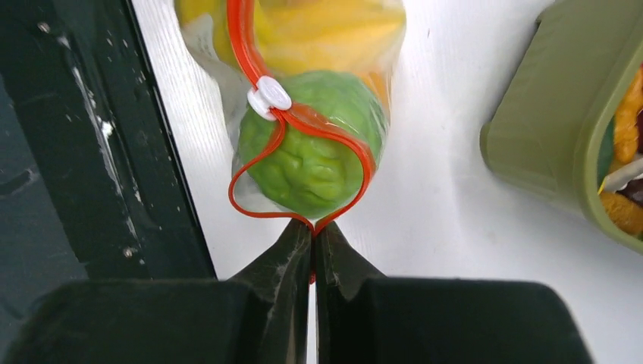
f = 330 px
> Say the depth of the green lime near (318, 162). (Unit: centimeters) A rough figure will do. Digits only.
13
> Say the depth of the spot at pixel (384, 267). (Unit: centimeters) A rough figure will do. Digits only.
41
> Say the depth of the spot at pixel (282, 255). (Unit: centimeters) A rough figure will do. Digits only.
9
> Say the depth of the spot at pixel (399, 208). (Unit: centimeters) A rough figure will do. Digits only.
40
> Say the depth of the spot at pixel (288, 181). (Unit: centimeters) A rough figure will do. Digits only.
14
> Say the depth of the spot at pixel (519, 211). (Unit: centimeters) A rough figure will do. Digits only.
42
